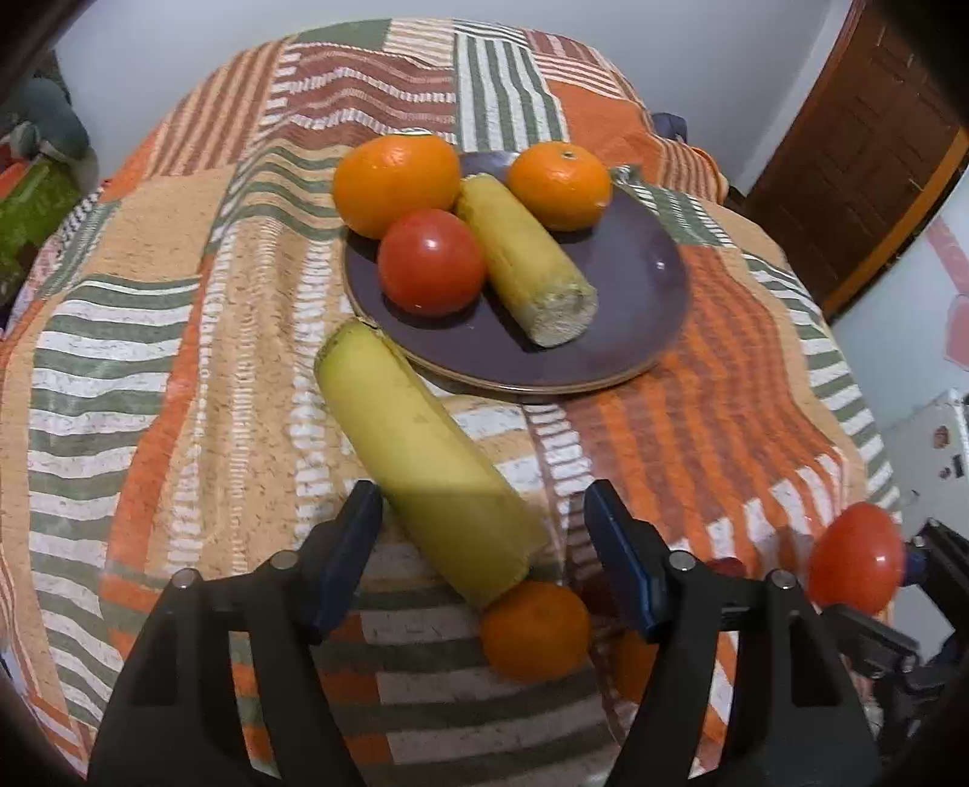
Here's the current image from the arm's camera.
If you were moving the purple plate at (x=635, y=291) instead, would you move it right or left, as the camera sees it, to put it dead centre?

left

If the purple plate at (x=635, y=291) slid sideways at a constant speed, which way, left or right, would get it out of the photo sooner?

right

